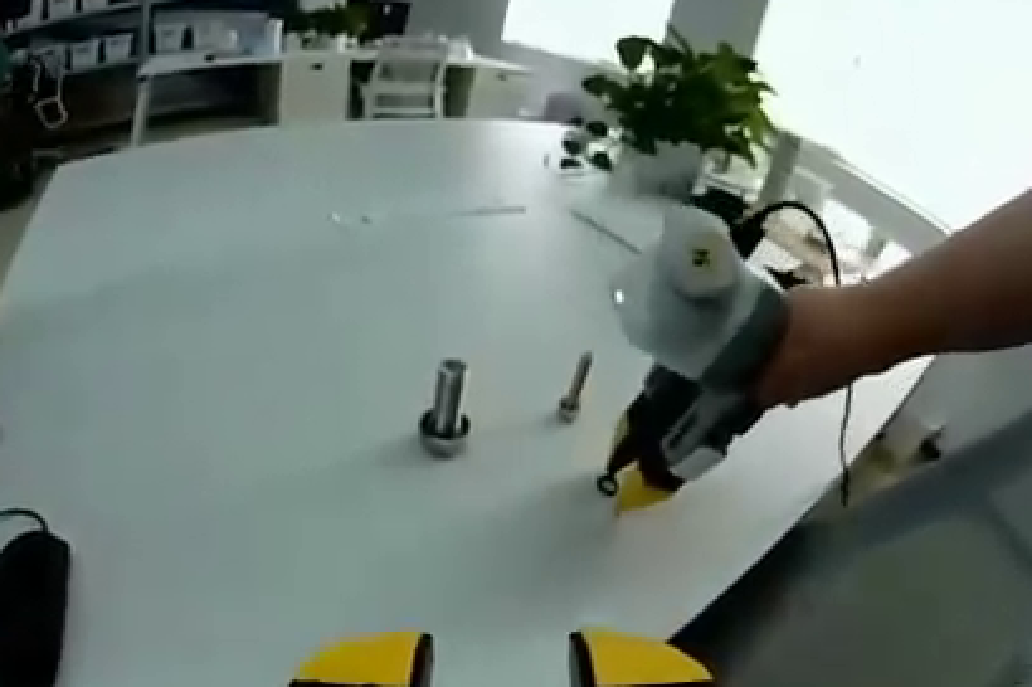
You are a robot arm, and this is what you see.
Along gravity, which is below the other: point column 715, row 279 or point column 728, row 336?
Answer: Point column 728, row 336.
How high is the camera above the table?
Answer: About 27.9 centimetres.
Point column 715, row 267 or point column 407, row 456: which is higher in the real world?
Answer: Point column 715, row 267.
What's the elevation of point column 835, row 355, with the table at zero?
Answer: About 17.2 centimetres.
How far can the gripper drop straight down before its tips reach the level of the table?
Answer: About 16.1 centimetres.
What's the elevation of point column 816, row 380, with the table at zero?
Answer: About 15.5 centimetres.
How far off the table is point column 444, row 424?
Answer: About 2.6 centimetres.
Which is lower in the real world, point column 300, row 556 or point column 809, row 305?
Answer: Point column 300, row 556.
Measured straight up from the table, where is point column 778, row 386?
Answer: About 14.4 centimetres.
